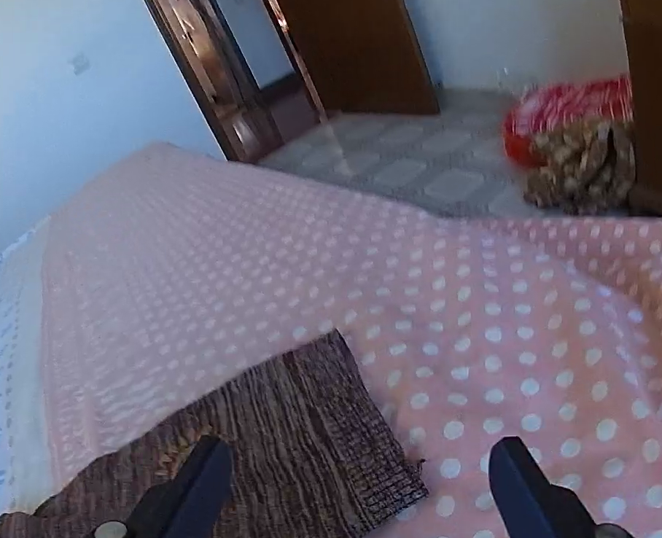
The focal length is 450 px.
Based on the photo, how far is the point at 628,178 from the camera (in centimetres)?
101.4

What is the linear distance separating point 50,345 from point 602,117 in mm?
1398

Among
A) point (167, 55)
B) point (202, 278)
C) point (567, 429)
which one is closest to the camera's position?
point (567, 429)

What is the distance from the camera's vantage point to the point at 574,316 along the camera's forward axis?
225mm

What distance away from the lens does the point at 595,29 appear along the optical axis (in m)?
1.25

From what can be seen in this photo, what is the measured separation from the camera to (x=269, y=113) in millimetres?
3899

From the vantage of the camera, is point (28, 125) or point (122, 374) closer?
point (122, 374)

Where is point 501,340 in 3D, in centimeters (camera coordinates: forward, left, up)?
(23.6, -9.6, -3.9)

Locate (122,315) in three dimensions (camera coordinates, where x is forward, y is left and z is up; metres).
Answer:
(0.451, 0.229, -0.045)

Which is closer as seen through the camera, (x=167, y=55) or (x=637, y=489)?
(x=637, y=489)

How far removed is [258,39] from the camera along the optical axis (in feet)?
12.26

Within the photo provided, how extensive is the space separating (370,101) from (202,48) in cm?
192.7

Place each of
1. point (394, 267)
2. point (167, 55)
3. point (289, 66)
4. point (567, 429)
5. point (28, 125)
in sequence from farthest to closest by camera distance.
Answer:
point (289, 66) > point (167, 55) > point (28, 125) > point (394, 267) > point (567, 429)

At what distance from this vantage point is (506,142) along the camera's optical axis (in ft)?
4.92

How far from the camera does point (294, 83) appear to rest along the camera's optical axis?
4015 millimetres

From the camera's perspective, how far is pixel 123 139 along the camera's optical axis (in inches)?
79.80

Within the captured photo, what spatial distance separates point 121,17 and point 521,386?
2.38 metres

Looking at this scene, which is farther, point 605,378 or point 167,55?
point 167,55

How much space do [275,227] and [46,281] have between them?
51.5cm

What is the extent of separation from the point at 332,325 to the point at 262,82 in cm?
404.0

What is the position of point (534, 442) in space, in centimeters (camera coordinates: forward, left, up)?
(18.1, -9.4, -7.9)

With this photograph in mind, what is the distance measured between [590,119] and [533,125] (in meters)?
0.28

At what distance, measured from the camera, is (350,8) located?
6.743 ft
